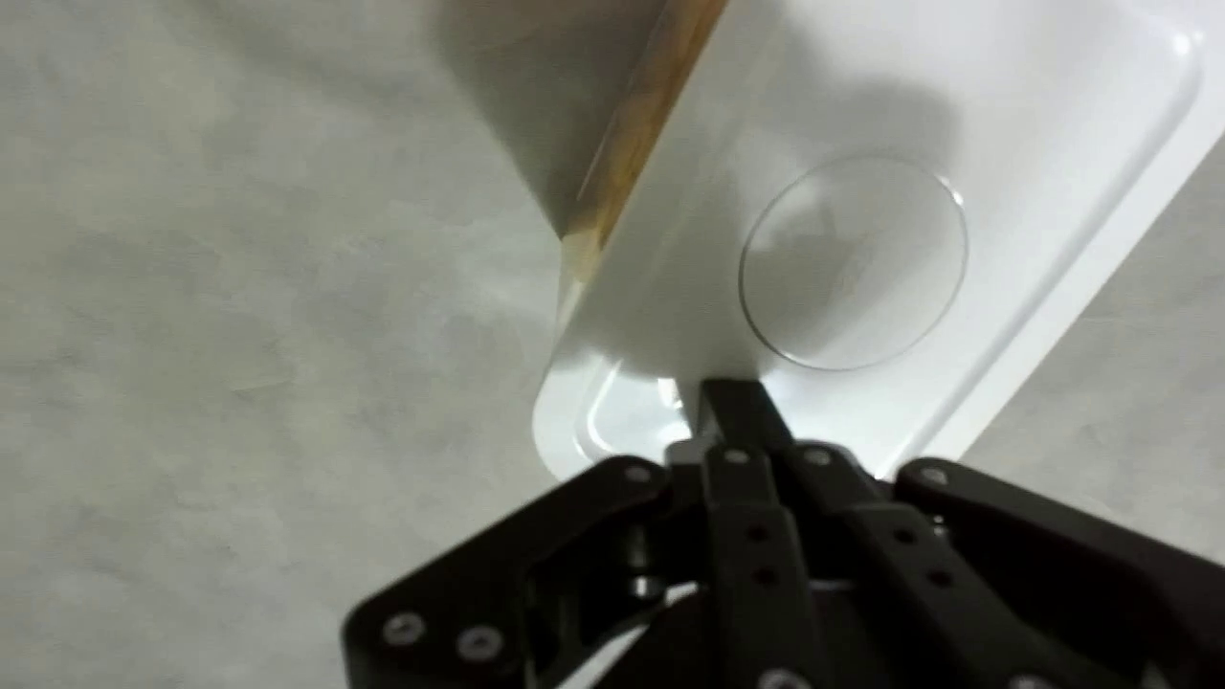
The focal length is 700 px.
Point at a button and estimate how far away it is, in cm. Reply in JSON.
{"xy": [855, 263], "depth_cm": 15.9}
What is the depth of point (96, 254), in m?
0.311
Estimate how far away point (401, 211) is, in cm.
30.9
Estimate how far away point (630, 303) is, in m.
0.158
